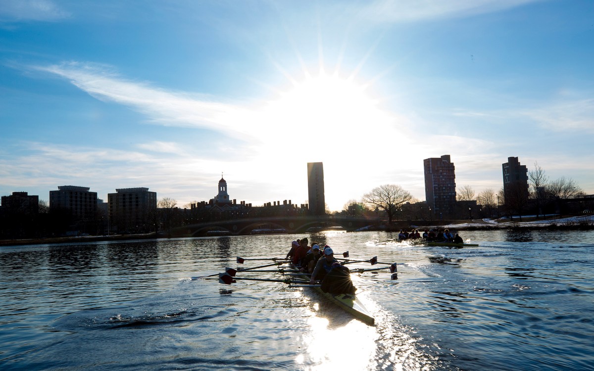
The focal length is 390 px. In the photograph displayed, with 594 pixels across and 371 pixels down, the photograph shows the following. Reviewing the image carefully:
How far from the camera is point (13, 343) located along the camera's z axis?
35.9ft

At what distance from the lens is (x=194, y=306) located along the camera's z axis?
14.6 m

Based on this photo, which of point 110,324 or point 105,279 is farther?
point 105,279

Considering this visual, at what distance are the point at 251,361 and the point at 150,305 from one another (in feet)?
26.5

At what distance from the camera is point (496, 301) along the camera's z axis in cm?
1364

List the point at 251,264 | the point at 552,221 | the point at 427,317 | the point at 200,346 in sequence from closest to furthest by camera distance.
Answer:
the point at 200,346 → the point at 427,317 → the point at 251,264 → the point at 552,221

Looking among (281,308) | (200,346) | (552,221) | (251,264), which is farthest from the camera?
(552,221)

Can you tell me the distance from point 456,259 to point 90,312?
23.6m

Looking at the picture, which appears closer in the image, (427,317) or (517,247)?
(427,317)

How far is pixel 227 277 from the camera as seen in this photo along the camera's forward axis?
18453 millimetres

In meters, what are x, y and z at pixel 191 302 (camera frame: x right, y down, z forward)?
(-4.16, 4.64, 15.30)

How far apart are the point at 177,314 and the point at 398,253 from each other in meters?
26.5

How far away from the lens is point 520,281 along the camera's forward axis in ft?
57.2

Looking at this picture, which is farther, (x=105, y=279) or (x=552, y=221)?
(x=552, y=221)

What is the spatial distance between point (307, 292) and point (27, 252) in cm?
6847

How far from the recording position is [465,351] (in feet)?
28.5

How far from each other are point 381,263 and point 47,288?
20033mm

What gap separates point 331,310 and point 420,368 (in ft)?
18.5

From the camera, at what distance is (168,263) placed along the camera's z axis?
34.9 meters

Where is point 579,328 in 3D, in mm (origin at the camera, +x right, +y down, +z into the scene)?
(7397, 3741, 10148)

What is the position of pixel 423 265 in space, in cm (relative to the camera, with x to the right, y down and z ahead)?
(819, 519, 2498)

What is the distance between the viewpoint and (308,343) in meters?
9.66

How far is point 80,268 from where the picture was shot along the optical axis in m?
34.4
